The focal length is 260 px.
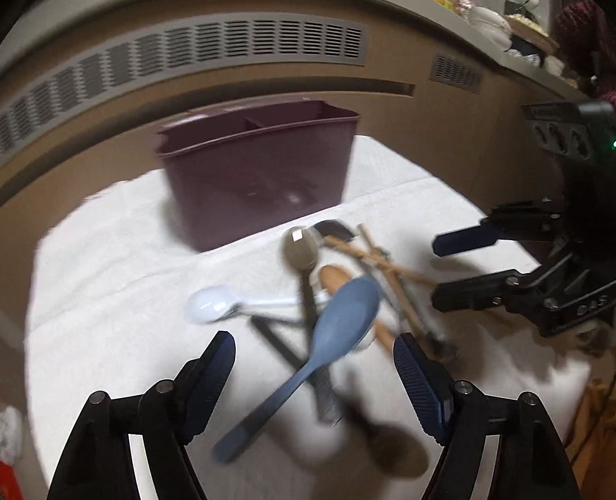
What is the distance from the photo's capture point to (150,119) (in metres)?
0.255

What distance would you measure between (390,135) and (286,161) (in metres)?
0.381

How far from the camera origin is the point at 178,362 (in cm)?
15.8

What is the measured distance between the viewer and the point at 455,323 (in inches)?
7.61

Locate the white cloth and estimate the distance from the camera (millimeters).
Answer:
(103, 299), 183 millimeters

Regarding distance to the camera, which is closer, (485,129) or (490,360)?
(490,360)

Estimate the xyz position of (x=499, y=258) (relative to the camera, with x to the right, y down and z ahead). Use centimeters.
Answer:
(23.6, 0.8, 25.2)

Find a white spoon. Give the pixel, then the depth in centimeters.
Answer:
(213, 304), 19.4 centimeters

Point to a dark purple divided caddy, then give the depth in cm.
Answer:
(258, 167), 19.6 cm

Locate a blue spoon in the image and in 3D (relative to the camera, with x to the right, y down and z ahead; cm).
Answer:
(337, 321), at (1.9, 4.7, 16.3)

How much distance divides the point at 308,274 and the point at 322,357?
0.077m

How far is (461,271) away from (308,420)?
0.680ft

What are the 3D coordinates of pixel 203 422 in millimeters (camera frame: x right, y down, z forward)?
(-36, 58, 67)

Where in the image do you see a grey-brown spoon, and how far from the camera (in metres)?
(302, 248), 0.224 metres

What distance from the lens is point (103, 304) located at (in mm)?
180

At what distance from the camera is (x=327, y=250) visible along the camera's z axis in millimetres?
243

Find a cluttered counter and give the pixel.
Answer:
[508, 21]

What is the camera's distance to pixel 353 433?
134mm

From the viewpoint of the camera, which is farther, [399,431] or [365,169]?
[365,169]

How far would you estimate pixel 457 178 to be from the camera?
0.784 m

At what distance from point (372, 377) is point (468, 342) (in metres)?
0.096

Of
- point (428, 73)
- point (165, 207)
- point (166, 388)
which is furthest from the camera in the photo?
point (428, 73)

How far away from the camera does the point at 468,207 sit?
319mm
